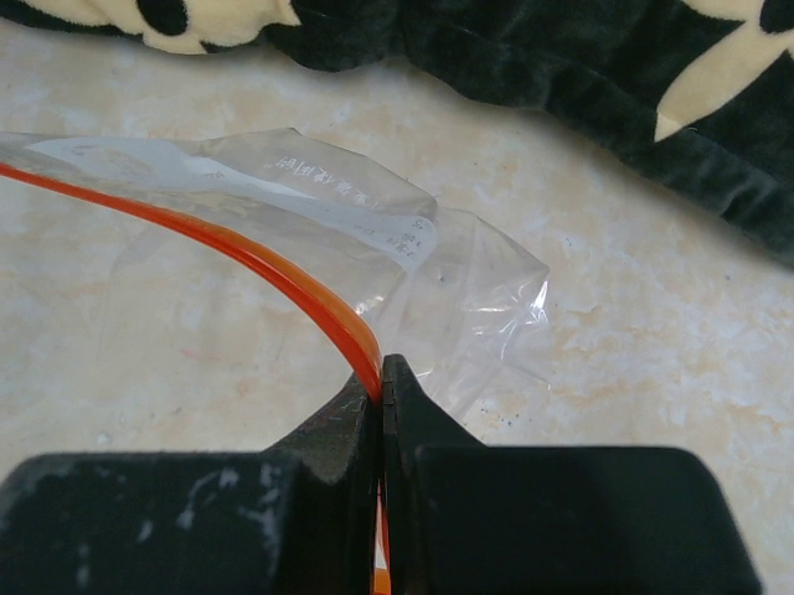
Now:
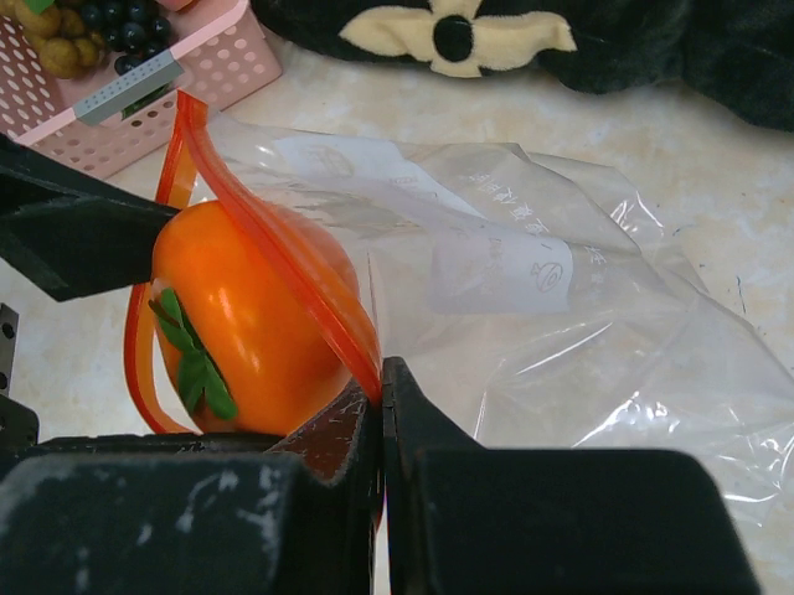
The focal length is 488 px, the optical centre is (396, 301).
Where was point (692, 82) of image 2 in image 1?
[415, 60]
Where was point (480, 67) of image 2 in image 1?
[202, 42]
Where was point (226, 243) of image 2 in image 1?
out of view
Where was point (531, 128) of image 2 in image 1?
[273, 110]
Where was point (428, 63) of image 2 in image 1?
[139, 37]
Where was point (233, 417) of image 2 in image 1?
out of view
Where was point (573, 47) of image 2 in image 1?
[297, 22]
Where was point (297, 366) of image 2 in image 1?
out of view
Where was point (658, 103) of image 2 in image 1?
[392, 82]
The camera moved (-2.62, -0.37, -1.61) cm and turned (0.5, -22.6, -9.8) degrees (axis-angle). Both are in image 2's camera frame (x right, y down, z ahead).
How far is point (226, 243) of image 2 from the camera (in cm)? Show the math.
In image 1: out of view, so can't triangulate
Depth ~ 13.4 cm
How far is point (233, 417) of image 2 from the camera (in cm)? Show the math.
In image 1: out of view, so can't triangulate
Depth ~ 13.9 cm
